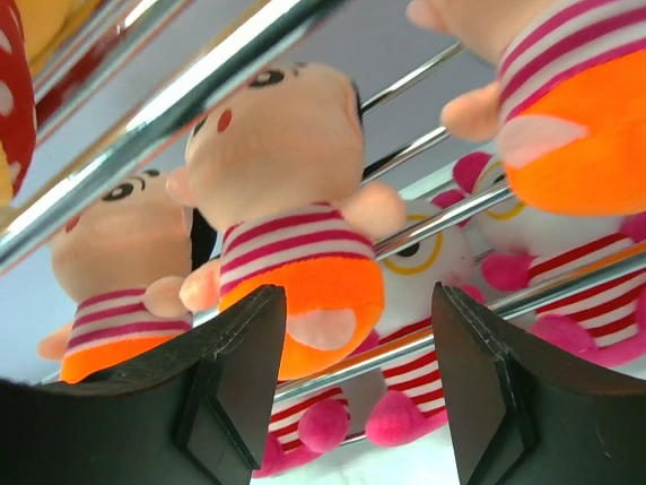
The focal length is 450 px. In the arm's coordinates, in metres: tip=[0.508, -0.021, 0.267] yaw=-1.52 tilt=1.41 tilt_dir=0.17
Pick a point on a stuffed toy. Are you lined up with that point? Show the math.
Stuffed toy: at (605, 50)
Going straight down, the gripper lands at: (350, 288)
Error right in the image ≈ 0.092 m
Error up in the image ≈ 0.062 m
Image right, in the arm's axes = (cos(yaw), sin(yaw)) = (cos(-1.52), sin(-1.52)) = (0.051, -0.999)
Image up, in the arm's axes = (-sin(yaw), cos(yaw)) = (0.999, 0.051)
Move = error right × image right + error up × image up = 0.092 × (0.051, -0.999) + 0.062 × (0.999, 0.051) = (0.067, -0.089) m
Goal = tip + move = (0.508, -0.021) + (0.067, -0.089) = (0.575, -0.110) m
Distance to move = √(0.067² + (-0.089)²) = 0.111 m
Lined up (within 0.02 m)? 0.111 ≥ 0.02, so no
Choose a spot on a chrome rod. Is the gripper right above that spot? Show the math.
Chrome rod: at (302, 7)
Going straight down, the gripper lands at: (350, 288)
Error right in the image ≈ 0.047 m (measured in the arm's xy plane; from this camera angle, the point appears left of the landing spot)
Error up in the image ≈ 0.014 m
Image right, in the arm's axes = (cos(yaw), sin(yaw)) = (cos(-1.52), sin(-1.52)) = (0.051, -0.999)
Image up, in the arm's axes = (-sin(yaw), cos(yaw)) = (0.999, 0.051)
Move = error right × image right + error up × image up = 0.047 × (0.051, -0.999) + 0.014 × (0.999, 0.051) = (0.016, -0.046) m
Goal = tip + move = (0.508, -0.021) + (0.016, -0.046) = (0.524, -0.067) m
Distance to move = √(0.016² + (-0.046)²) = 0.049 m
Lined up (within 0.02 m)? 0.049 ≥ 0.02, so no
